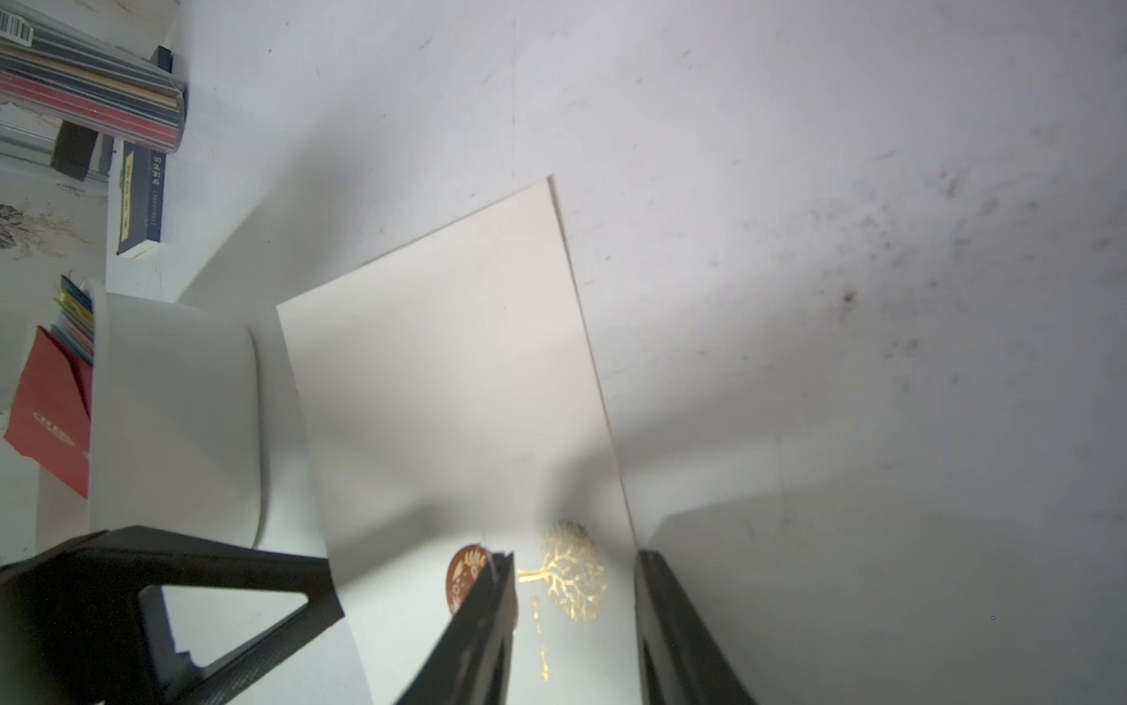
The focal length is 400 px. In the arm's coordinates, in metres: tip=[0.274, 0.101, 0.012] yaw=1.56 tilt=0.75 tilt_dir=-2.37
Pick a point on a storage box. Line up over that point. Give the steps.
Storage box: pixel (178, 414)
Spot straight below the gripper: (590, 558)
Gap right in the picture ≈ -0.205 m
Gap up in the picture ≈ 0.024 m
Picture right, in the arm's axes = (cos(yaw), sin(yaw)) = (cos(1.56), sin(1.56)) = (0.011, 1.000)
Picture up, in the arm's axes = (-sin(yaw), cos(yaw)) = (-1.000, 0.011)
Move = gap right * picture right + gap up * picture up = -0.205 * (0.011, 1.000) + 0.024 * (-1.000, 0.011) = (-0.026, -0.205) m
New position = tip + move = (0.274, 0.101) + (-0.026, -0.205) = (0.248, -0.104) m
Distance to move = sqrt((-0.026)^2 + (-0.205)^2) = 0.207 m
Lined up before moving (within 0.02 m)? 0.207 >= 0.02, so no
